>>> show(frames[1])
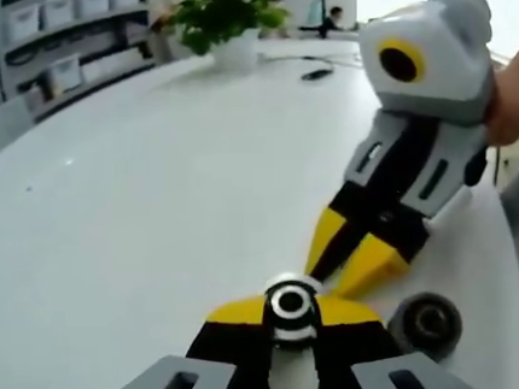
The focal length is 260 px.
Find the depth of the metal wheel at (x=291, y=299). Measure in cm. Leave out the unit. 13.0
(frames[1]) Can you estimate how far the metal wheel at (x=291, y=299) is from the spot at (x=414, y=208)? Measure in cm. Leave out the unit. 8.0
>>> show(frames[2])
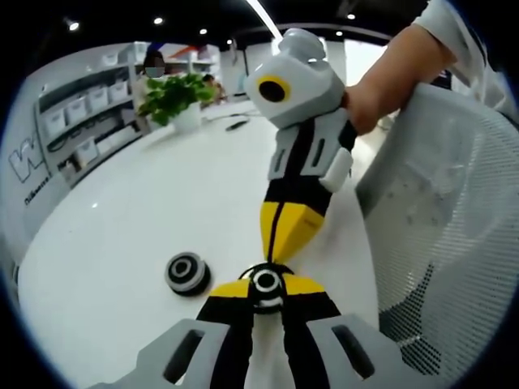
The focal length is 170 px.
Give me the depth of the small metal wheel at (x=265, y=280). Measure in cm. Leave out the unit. 12.6
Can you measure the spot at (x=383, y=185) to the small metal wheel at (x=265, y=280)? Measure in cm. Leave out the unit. 19.7
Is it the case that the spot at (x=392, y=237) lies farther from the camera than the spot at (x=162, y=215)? yes
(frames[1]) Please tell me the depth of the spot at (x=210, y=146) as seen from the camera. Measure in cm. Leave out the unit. 31.6
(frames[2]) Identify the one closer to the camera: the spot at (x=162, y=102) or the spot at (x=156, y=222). spot at (x=156, y=222)
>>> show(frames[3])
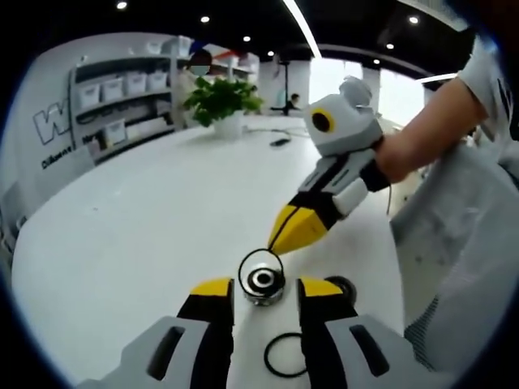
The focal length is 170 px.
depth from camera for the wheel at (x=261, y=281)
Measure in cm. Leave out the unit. 15.1
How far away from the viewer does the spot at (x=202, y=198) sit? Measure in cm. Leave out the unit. 31.1
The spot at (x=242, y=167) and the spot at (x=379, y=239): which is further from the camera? spot at (x=242, y=167)
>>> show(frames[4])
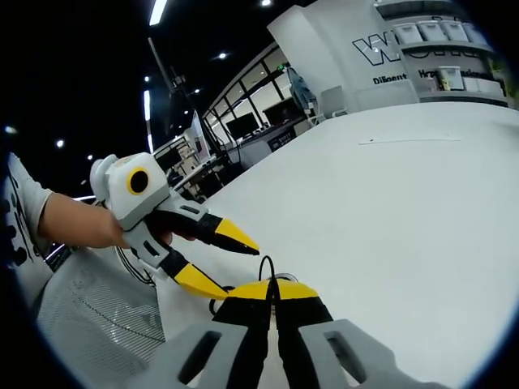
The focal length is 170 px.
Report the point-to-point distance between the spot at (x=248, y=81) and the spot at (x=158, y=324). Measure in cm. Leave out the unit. 463.0
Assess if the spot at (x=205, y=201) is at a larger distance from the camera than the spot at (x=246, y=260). yes
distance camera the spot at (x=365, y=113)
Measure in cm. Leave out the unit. 74.6
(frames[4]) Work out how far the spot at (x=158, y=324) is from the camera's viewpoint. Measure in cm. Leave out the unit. 17.9
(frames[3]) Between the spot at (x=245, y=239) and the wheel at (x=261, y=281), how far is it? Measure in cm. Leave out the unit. 8.0
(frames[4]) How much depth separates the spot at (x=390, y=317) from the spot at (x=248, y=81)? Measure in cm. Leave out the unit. 347.8
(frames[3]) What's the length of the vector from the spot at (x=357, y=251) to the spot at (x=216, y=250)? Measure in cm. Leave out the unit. 18.4
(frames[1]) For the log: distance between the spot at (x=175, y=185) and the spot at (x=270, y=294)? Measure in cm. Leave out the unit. 16.7
